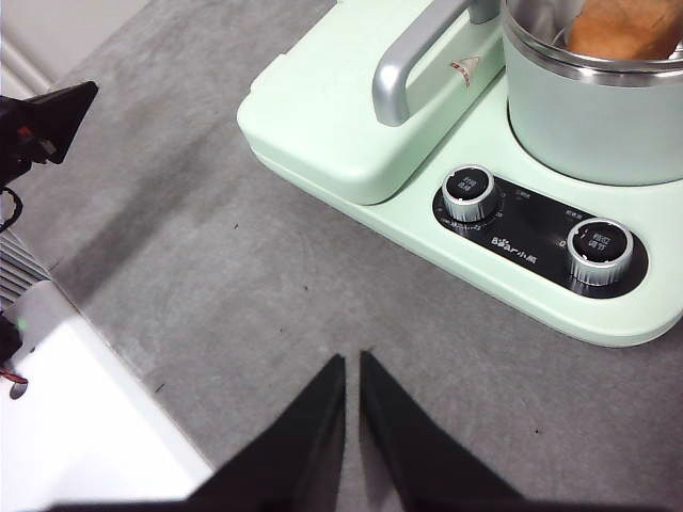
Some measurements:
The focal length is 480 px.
Between the spot at (x=30, y=334) and the orange-brown potato at pixel (x=624, y=27), the nearer to the camera turns out to be the orange-brown potato at pixel (x=624, y=27).
From the viewpoint, the spot at (x=349, y=473) is farther than the spot at (x=634, y=53) by approximately 7.3 cm.
Comparing the spot at (x=299, y=440) with the steamer at pixel (x=599, y=118), the object at greater depth is the steamer at pixel (x=599, y=118).
From the lens, the spot at (x=479, y=187) is about 30.6 cm away.
The vector from the orange-brown potato at pixel (x=624, y=27) to the spot at (x=634, y=53) has a length of 1.6 cm.
